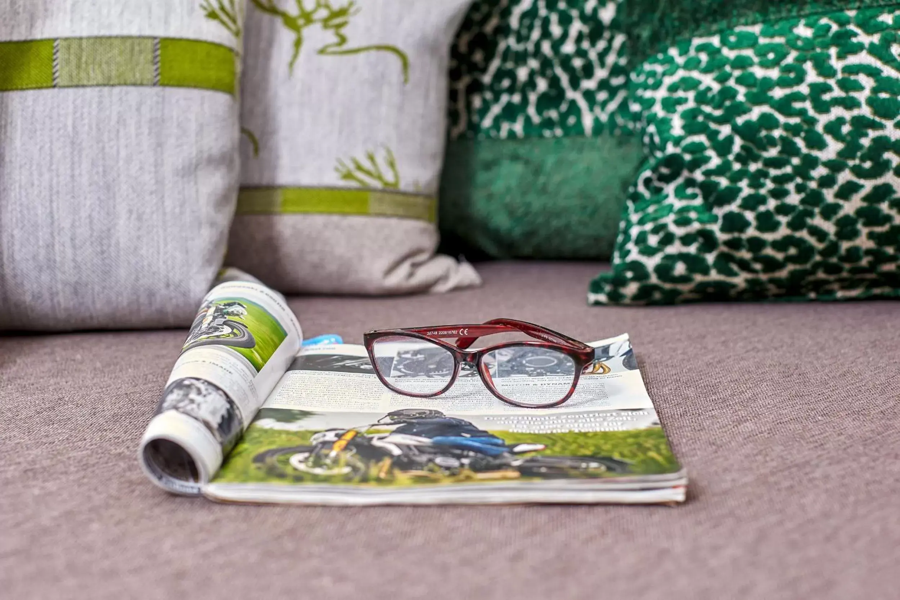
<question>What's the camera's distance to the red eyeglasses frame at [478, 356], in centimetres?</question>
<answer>69.6 cm</answer>
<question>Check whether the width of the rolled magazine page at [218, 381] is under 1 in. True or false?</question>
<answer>false</answer>
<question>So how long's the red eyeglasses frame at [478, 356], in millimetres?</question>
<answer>143 mm</answer>
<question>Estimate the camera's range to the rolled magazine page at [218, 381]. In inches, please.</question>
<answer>25.3 in</answer>
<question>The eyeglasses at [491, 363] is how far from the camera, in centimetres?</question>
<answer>75.5 cm</answer>
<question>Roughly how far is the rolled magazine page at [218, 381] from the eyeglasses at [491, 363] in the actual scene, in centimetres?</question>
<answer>19.2 cm</answer>
